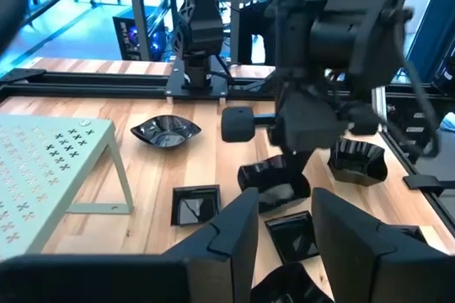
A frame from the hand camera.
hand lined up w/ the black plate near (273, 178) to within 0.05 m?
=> No.
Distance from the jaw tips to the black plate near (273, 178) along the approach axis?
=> That'd be 229 mm.
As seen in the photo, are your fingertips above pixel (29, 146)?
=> No.
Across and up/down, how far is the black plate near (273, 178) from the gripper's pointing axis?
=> The sideways and vertical offset from the gripper's axis to the black plate near (273, 178) is 4 mm to the right and 97 mm down.
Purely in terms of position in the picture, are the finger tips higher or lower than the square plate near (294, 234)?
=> In the picture, the finger tips appear higher than the square plate near (294, 234).
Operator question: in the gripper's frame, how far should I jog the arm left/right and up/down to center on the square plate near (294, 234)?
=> It's 29 mm to the right and 154 mm down in the gripper's frame.
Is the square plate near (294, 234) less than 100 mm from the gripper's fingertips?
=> No.
